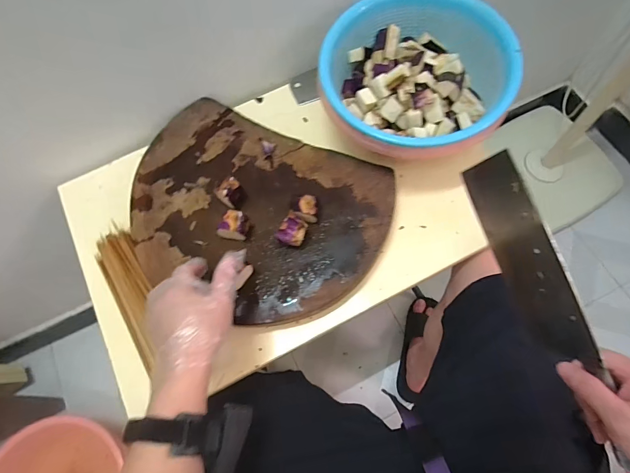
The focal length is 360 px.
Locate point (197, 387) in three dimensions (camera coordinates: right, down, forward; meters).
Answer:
(-0.111, 0.145, 0.340)

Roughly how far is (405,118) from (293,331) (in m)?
0.34

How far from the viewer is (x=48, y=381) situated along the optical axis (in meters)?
1.00

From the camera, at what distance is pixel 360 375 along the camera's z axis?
3.032 ft

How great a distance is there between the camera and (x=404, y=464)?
40.6 centimetres

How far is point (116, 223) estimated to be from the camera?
558mm

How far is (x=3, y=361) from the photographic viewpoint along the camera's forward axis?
0.95m

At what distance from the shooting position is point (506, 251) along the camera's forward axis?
0.36 meters

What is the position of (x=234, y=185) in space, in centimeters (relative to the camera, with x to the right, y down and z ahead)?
(-10.7, -6.8, 49.9)

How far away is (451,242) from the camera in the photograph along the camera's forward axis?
1.712 feet

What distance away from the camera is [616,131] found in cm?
103.5

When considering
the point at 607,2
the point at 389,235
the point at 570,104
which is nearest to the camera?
the point at 389,235

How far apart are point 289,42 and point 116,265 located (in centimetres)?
61.2

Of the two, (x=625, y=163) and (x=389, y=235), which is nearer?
(x=389, y=235)

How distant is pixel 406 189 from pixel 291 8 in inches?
20.89

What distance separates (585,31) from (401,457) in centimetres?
112.1

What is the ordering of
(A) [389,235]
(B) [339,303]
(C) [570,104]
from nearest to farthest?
(B) [339,303] → (A) [389,235] → (C) [570,104]

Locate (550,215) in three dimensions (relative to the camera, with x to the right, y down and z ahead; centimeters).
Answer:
(70.0, -6.0, 102.7)

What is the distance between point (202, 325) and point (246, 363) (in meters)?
0.14

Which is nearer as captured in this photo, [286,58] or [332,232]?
[332,232]

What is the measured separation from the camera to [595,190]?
3.132 ft

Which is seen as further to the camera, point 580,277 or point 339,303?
point 580,277

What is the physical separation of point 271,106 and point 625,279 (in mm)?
1007
